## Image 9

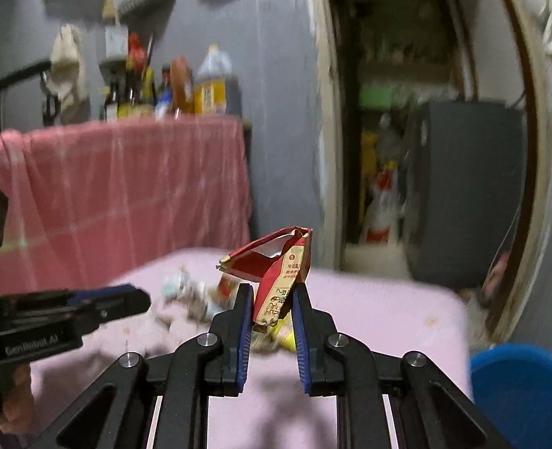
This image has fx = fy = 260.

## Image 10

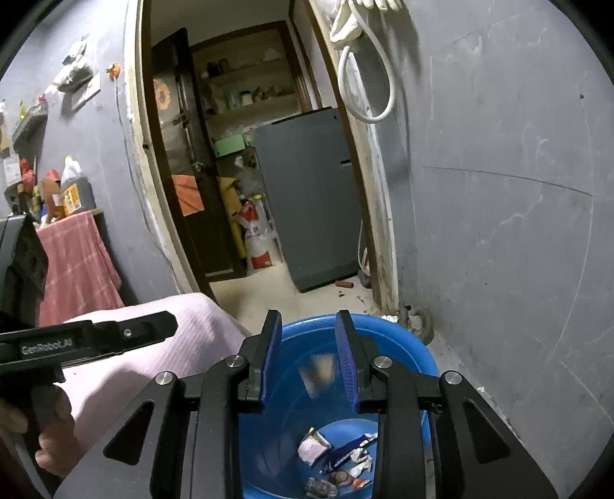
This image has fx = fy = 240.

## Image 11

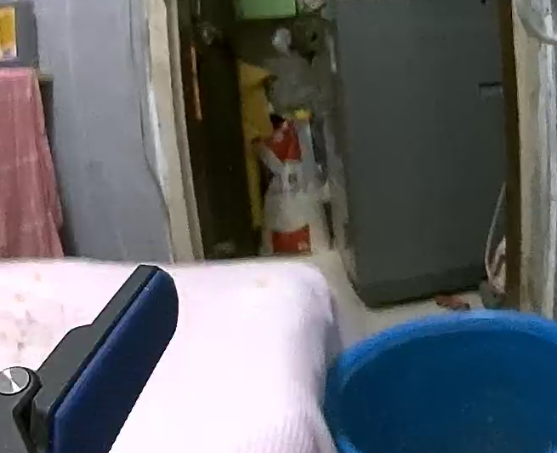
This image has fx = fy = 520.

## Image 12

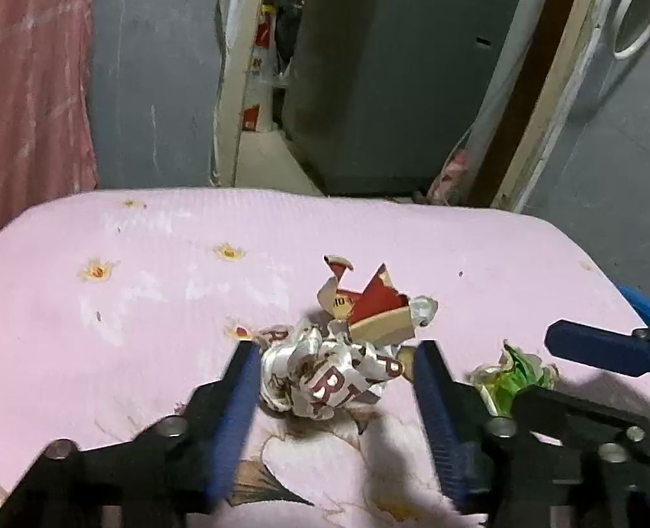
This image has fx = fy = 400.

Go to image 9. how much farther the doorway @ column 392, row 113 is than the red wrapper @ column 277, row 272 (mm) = 1275
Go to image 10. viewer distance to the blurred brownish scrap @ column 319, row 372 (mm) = 354
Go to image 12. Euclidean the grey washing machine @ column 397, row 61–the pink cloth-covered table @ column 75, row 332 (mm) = 1034
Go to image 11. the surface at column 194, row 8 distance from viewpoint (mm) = 1651
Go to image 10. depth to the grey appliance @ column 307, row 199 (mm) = 1057
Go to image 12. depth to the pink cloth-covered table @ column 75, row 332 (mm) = 136
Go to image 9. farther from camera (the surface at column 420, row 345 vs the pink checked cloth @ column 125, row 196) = pink checked cloth @ column 125, row 196
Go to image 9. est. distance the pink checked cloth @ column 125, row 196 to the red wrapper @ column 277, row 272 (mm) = 353
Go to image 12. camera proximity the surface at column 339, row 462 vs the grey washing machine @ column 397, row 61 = surface at column 339, row 462
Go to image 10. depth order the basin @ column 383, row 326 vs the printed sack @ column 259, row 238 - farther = printed sack
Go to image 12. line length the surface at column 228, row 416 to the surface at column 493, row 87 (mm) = 1298
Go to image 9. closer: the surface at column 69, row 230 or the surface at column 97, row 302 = surface at column 97, row 302
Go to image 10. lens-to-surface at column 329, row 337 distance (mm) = 331
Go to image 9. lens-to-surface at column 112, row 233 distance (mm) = 347
